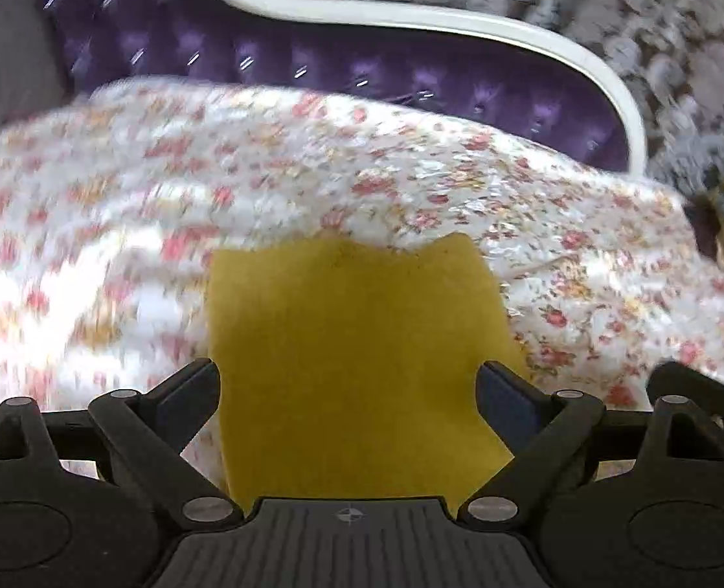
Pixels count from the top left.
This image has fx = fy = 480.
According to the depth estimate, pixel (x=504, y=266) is 17.2 inches from the camera.
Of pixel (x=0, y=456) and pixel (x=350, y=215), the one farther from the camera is pixel (x=350, y=215).
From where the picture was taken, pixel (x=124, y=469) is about 2.8 inches away.
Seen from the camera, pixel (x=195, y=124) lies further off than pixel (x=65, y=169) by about 4.6 inches.
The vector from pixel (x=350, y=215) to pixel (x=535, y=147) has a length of 14.3 inches.
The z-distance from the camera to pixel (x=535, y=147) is 26.0 inches.
